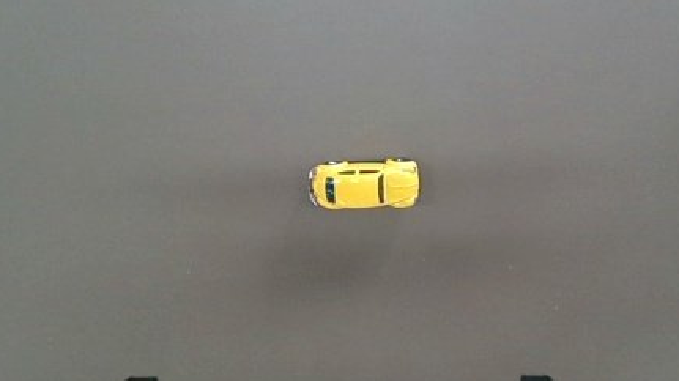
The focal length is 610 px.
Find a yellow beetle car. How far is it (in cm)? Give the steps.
Pixel: (337, 183)
Edges: (309, 186), (417, 183)
Apparent span = sqrt((417 - 309)^2 + (186 - 183)^2) = 108 px
Real span ≈ 10.7 cm
Distance from the camera = focal length * real span / apparent span = 610 * 10.7 / 108 = 60.4 cm
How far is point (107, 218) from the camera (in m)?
0.636
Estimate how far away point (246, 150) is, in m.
0.620
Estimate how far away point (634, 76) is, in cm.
60.0
